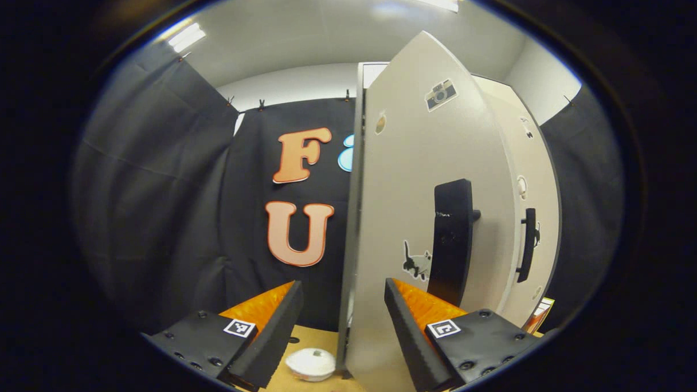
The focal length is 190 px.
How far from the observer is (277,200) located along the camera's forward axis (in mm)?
806

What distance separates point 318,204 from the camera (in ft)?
2.556

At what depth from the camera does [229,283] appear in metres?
0.667

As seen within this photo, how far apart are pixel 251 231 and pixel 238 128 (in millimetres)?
703

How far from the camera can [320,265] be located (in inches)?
28.74

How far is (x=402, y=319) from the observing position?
0.267 feet

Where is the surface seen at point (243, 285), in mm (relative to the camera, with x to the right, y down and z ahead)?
(-524, 508, 709)

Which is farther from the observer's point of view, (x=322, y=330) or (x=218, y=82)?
(x=218, y=82)

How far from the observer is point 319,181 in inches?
31.46

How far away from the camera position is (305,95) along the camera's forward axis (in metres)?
1.005

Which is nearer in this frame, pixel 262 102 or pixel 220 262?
pixel 220 262

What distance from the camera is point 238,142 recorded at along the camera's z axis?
0.851 metres

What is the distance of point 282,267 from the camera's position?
0.755m

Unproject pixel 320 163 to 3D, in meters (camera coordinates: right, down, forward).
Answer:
(-0.126, -0.168, 0.815)

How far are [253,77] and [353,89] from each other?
101.6cm

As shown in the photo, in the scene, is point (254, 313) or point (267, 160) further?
point (267, 160)

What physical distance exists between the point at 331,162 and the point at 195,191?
651 mm

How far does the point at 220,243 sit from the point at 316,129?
79.5 centimetres

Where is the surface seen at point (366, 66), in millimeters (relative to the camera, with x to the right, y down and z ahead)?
(58, -450, 427)

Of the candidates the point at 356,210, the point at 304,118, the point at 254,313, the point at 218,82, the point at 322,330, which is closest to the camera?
the point at 254,313

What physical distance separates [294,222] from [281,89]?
1.107m

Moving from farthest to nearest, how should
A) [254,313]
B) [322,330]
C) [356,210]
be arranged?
[322,330], [356,210], [254,313]

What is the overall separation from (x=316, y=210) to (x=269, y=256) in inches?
13.76
